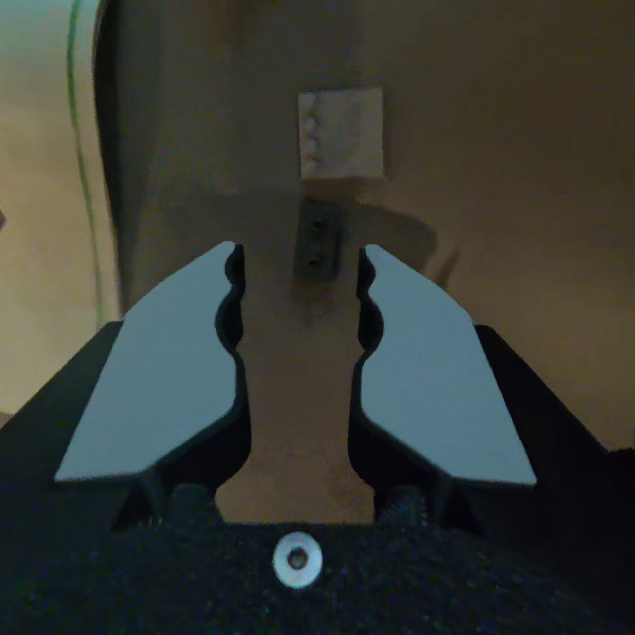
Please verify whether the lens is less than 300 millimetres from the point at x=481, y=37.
yes
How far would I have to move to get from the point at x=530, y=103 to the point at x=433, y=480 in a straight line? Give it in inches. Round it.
It comes to 6 inches.
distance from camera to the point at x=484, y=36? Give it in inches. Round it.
The point at x=484, y=36 sits about 6 inches away.
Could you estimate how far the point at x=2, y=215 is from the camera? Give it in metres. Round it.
Estimated at 0.17 metres.
